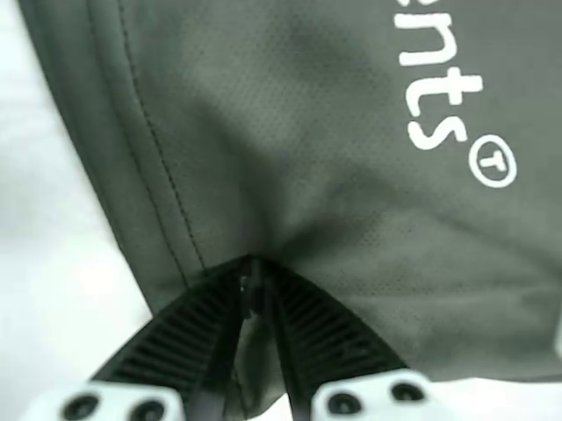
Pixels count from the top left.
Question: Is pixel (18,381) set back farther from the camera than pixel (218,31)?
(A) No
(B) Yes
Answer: B

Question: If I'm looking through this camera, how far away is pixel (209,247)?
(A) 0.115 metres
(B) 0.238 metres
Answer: A

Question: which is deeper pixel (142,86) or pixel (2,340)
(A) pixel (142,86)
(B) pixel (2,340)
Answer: B

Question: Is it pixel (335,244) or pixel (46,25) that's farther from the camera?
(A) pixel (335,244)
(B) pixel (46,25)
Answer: A

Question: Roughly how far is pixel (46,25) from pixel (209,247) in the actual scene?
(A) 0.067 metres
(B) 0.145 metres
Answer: A

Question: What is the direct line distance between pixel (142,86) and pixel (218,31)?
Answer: 0.022 metres

